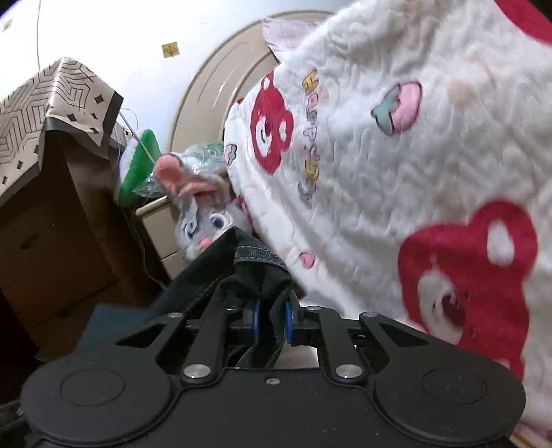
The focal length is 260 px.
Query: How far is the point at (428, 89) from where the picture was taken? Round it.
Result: 7 inches.
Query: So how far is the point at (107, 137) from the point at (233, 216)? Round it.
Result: 15 inches.
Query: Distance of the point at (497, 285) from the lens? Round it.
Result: 7 inches.
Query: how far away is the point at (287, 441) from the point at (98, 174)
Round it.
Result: 29 inches.
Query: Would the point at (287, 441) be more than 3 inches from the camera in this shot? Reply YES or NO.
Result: NO.
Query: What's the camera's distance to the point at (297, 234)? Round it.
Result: 21 inches.
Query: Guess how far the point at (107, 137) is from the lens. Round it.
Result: 14 inches.
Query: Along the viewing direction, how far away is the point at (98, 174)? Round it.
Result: 21 inches.
